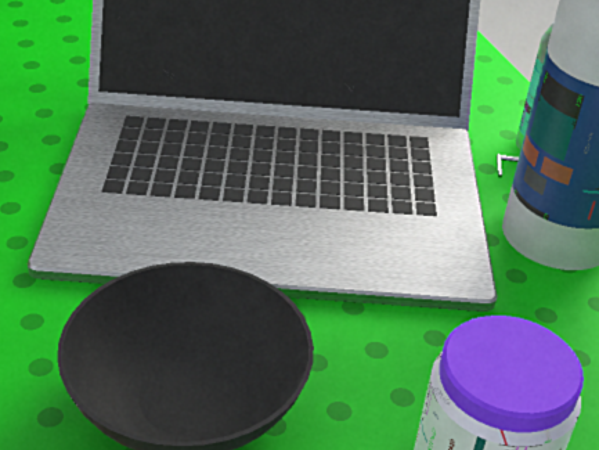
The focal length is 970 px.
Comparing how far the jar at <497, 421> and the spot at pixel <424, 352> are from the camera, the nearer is the jar at <497, 421>.
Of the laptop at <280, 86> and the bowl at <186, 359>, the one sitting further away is the laptop.
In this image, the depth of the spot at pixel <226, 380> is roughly 620 mm.
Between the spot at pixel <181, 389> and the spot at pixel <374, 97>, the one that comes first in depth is the spot at pixel <181, 389>.
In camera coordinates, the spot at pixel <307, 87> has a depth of 856 mm.
